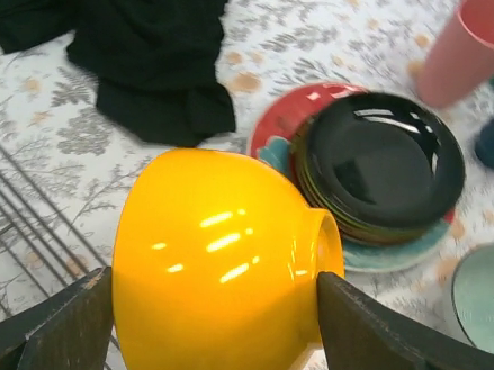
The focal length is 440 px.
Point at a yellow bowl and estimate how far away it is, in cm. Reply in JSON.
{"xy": [222, 250], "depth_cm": 13.2}
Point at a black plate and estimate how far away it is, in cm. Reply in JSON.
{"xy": [384, 155], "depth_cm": 41.6}
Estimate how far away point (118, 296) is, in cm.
13.5
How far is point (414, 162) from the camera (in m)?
0.415
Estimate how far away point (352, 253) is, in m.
0.400
